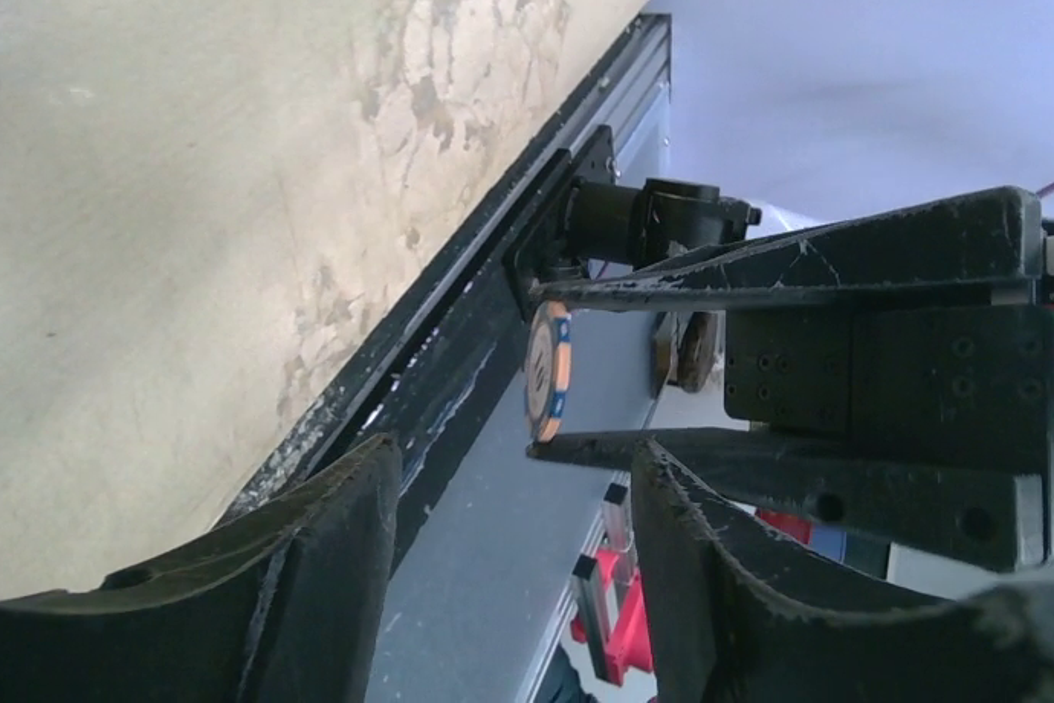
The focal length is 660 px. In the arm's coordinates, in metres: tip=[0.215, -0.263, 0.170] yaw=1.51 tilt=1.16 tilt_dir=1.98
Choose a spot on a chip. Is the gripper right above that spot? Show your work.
Chip: at (550, 375)
Going straight down, the gripper lands at: (70, 325)
Gap right in the image ≈ 0.030 m
Gap up in the image ≈ 0.005 m, ignoring height (the point only appears below the landing spot because of the viewpoint)
Image right, in the arm's axes = (cos(yaw), sin(yaw)) = (cos(1.51), sin(1.51)) = (0.061, 0.998)
Image up, in the arm's axes = (-sin(yaw), cos(yaw)) = (-0.998, 0.061)
Move = gap right × image right + gap up × image up = 0.030 × (0.061, 0.998) + 0.005 × (-0.998, 0.061) = (-0.003, 0.030) m
Target = tip + move = (0.215, -0.263) + (-0.003, 0.030) = (0.212, -0.233) m
Length of the move = √((-0.003)² + 0.030²) = 0.030 m
Lined up (within 0.02 m)? 0.030 ≥ 0.02, so no
